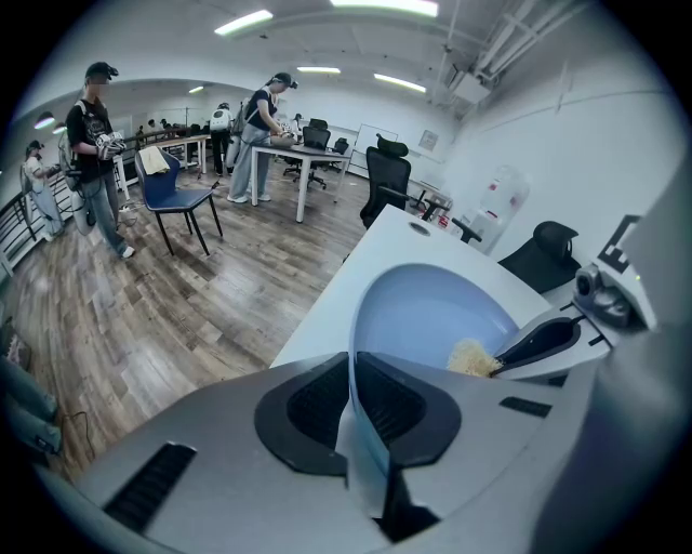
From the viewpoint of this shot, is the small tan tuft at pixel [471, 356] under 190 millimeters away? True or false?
True.
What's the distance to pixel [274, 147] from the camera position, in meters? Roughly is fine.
Looks like 1.33 meters.
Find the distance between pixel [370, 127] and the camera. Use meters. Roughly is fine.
It's about 3.80 meters away.
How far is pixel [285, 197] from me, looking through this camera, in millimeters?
It's 2215 millimeters away.
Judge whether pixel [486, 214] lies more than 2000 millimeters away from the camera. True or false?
False.
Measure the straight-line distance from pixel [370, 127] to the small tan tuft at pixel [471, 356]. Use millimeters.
It's about 5785 millimeters.
